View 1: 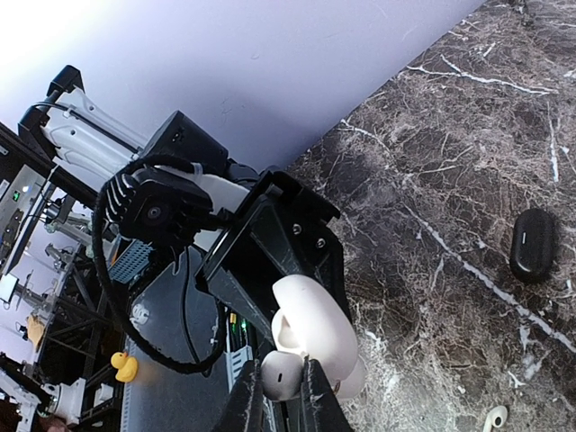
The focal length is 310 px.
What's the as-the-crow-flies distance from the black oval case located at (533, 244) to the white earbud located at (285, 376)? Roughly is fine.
~23 cm
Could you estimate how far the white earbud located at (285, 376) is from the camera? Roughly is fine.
~8 cm
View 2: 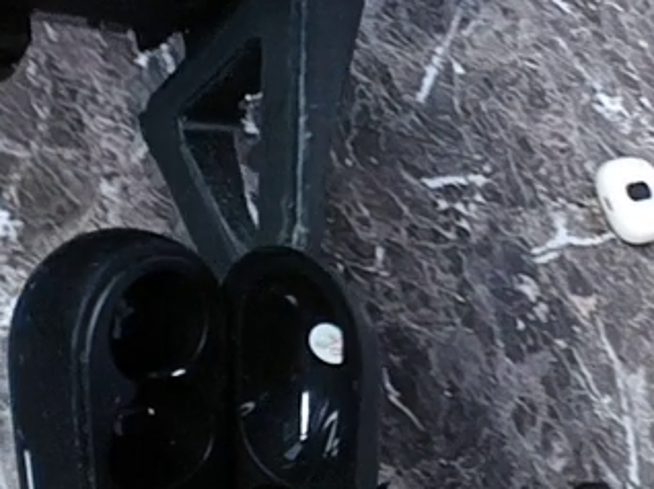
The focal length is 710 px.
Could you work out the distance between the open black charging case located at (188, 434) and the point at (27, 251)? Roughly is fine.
~25 cm
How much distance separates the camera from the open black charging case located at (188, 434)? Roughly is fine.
~9 cm
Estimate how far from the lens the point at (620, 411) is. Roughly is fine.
~34 cm
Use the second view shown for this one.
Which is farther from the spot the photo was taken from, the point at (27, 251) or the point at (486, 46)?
the point at (486, 46)
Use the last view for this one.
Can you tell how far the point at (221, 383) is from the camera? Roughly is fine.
~9 cm
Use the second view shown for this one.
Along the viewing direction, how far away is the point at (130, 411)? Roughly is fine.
~8 cm
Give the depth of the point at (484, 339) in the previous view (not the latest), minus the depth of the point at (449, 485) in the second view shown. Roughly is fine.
-11 cm
